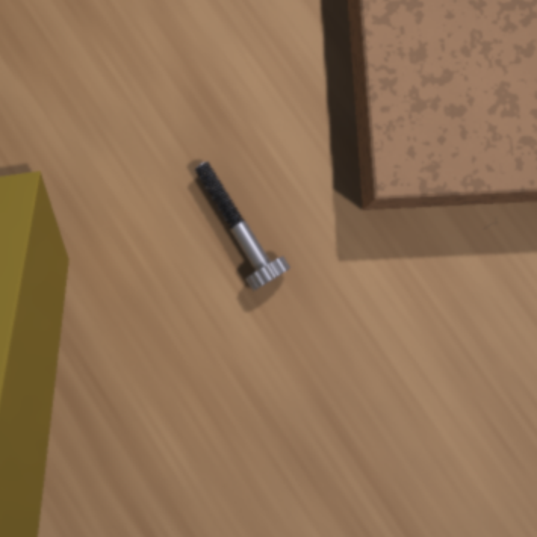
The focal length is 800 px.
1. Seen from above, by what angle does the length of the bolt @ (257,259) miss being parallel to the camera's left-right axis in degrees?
58
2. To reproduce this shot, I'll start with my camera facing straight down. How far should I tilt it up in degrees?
3
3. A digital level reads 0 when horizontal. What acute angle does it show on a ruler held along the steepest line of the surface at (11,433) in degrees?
90
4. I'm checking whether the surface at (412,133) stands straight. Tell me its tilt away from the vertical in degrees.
90
